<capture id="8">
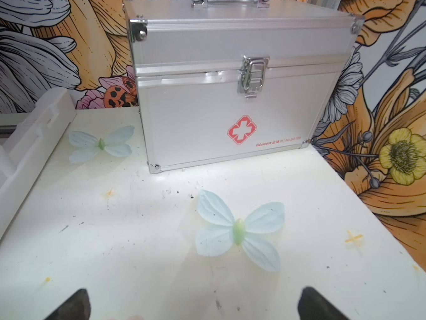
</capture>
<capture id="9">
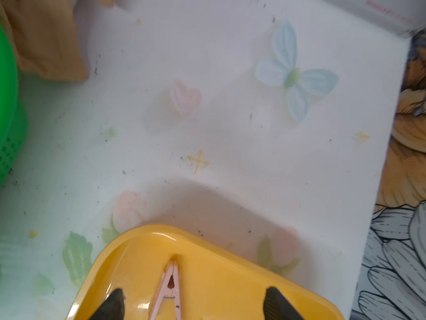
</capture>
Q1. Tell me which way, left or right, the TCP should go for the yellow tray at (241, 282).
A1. right

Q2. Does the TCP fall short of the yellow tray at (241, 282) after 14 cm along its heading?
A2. no

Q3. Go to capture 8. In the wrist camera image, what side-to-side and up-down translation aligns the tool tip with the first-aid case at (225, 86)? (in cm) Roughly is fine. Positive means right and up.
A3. 3, 7

